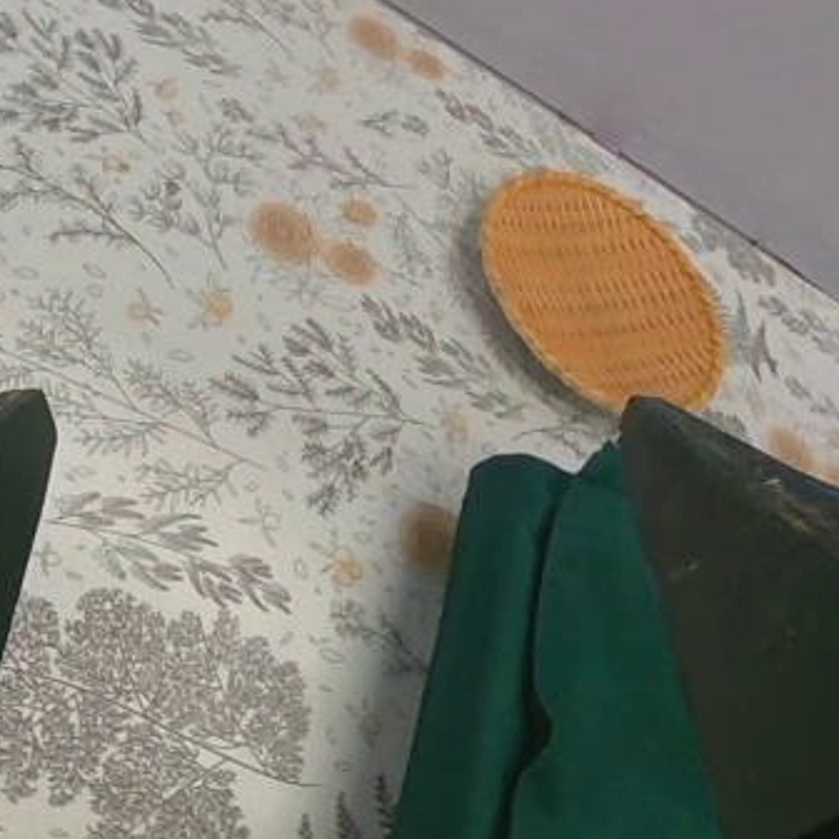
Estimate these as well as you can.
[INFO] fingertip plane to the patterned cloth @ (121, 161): 29.7 centimetres
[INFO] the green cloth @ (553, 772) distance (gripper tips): 26.8 centimetres
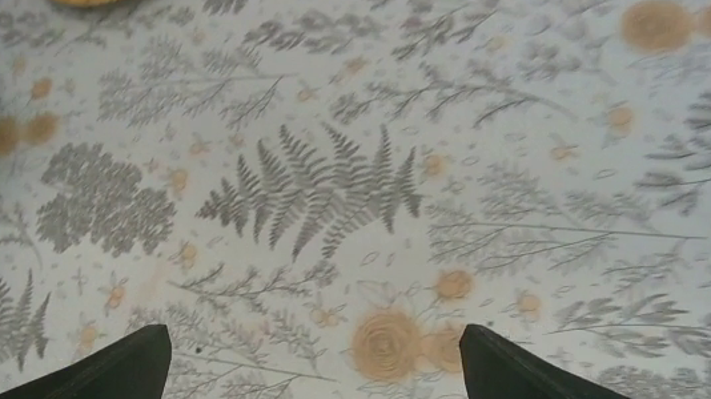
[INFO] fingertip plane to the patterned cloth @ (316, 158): 21.1 centimetres
